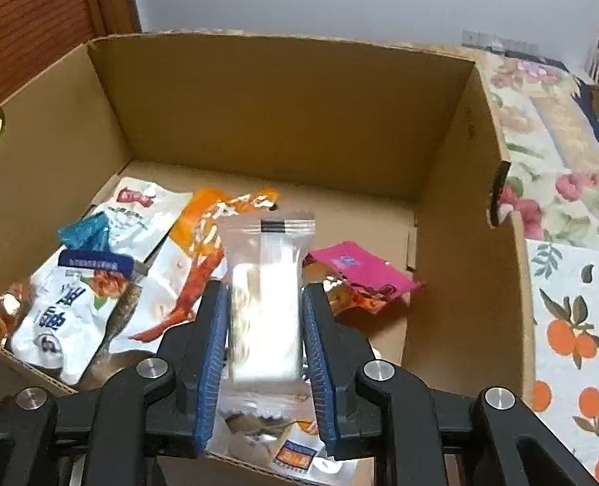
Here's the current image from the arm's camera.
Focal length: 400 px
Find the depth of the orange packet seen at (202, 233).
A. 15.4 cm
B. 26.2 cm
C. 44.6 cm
B.
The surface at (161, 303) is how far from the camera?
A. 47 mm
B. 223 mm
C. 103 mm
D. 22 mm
B.
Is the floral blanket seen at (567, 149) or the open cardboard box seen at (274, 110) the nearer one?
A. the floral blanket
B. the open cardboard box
B.
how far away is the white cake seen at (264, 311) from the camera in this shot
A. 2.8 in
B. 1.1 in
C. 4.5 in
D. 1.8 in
C.
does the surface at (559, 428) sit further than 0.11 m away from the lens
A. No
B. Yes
B.
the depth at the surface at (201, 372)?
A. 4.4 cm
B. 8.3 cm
B.
